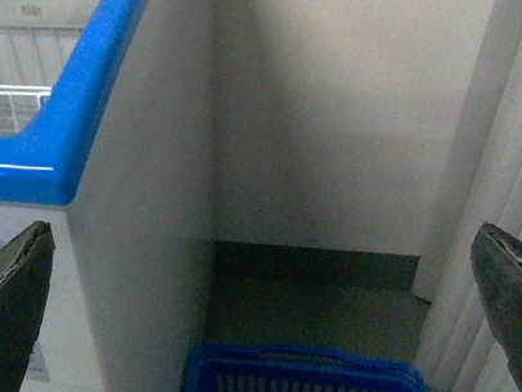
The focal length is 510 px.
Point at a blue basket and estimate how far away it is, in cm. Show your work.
Location: (265, 387)
Endpoints: (185, 386), (423, 386)
Size in pixels = 423 - 185 = 238 px
Physical size ≈ 31.8 cm
Distance = focal length · physical size / size in pixels = 510 · 31.8 / 238 = 68.1 cm
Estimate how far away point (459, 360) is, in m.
0.74
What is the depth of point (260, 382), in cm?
73.8
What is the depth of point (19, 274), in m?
0.08
